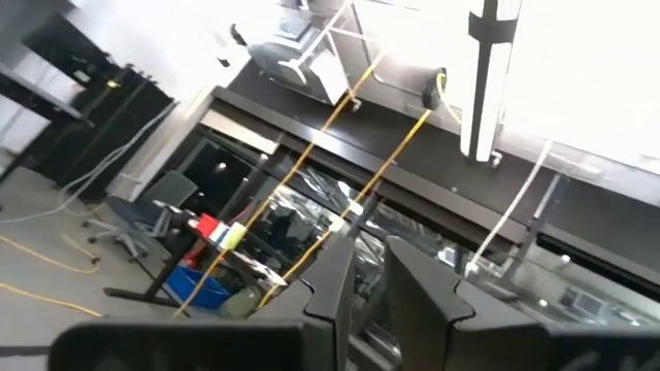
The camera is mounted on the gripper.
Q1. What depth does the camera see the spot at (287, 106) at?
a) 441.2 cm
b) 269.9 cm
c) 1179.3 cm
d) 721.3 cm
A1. a

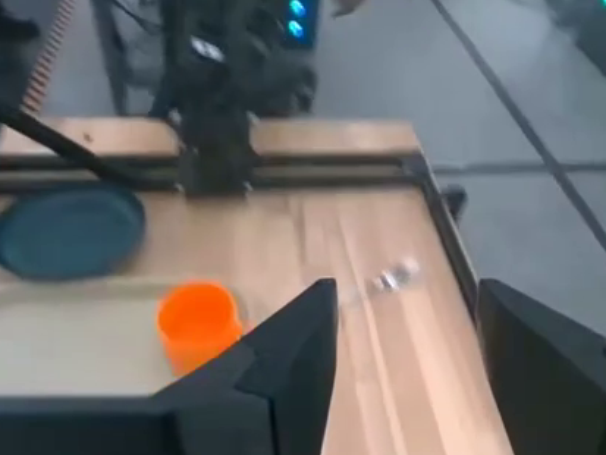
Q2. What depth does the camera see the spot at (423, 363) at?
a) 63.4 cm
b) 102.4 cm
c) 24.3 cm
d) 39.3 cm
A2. a

